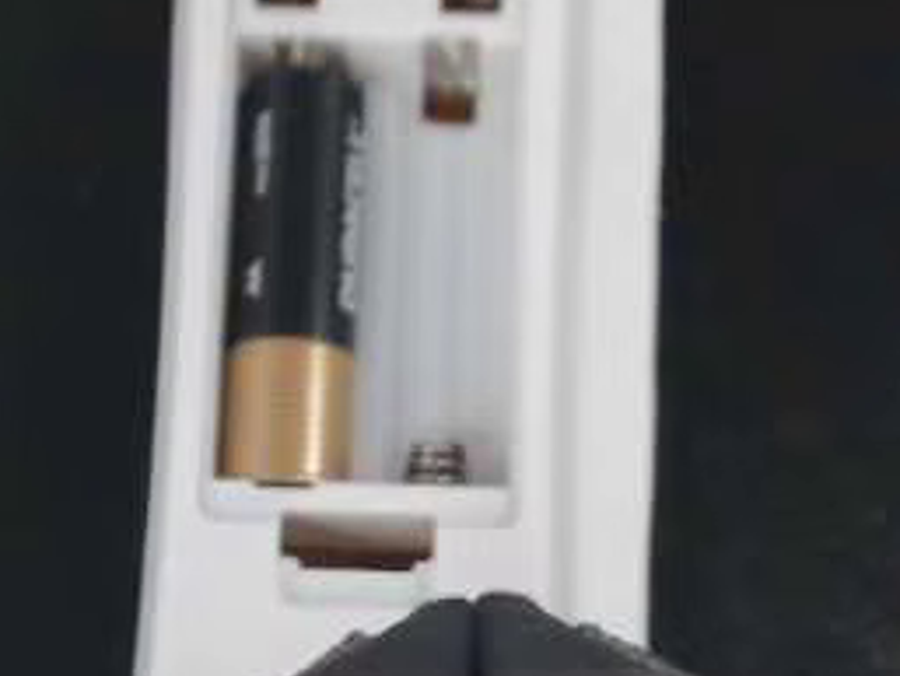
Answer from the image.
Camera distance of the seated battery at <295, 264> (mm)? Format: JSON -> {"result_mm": 232}
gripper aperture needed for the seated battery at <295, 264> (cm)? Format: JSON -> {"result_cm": 1.4}
